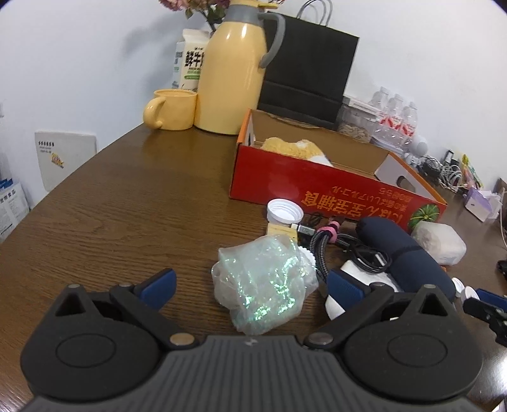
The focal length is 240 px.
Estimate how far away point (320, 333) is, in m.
0.063
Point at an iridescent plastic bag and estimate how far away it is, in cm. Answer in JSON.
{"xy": [263, 279], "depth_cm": 13.6}
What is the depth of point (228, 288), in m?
0.137
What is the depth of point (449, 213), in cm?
45.8
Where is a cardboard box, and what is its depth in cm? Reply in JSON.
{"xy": [368, 182], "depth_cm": 25.8}
